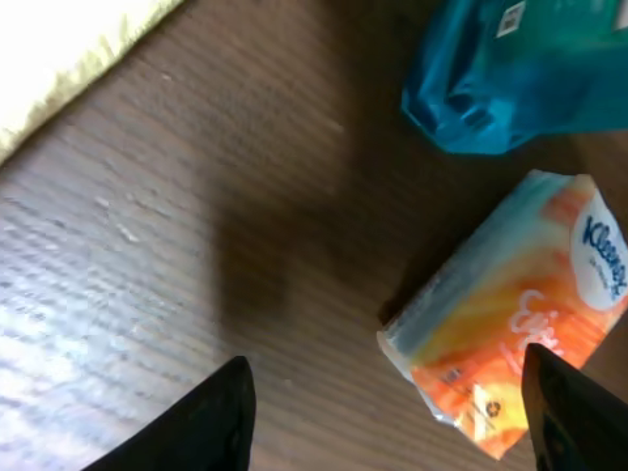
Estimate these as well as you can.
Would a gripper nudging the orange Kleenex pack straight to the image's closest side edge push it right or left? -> right
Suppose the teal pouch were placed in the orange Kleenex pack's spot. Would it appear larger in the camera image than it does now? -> no
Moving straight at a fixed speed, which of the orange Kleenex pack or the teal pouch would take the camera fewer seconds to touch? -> the teal pouch
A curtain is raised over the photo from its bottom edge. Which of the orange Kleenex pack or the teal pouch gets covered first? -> the orange Kleenex pack
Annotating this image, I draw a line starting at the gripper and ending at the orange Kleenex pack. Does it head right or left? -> right
